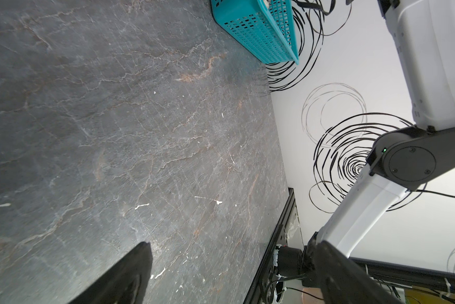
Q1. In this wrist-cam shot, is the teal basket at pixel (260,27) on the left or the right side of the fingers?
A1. Right.

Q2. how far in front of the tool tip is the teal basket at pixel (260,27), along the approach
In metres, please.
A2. Approximately 0.345 metres.

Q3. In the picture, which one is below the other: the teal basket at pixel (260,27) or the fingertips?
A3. The fingertips.

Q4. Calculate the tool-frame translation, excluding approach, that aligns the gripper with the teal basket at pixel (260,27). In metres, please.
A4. 0.056 metres to the right; 0.132 metres up.

